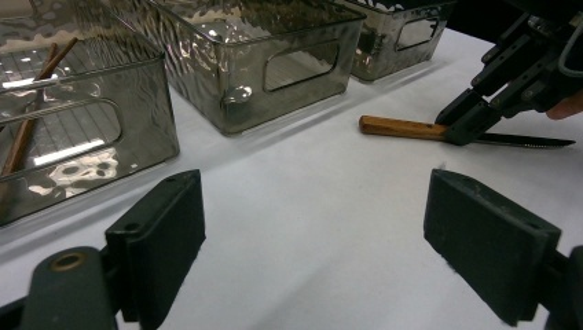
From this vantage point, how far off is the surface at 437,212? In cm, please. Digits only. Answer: 8.8
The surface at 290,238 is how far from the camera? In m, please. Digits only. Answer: 0.179
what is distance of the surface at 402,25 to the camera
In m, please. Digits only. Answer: 0.315
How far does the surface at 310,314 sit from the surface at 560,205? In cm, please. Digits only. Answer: 21.1
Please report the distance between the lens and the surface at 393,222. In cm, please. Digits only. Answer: 19.6
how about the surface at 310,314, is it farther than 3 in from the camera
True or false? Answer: true
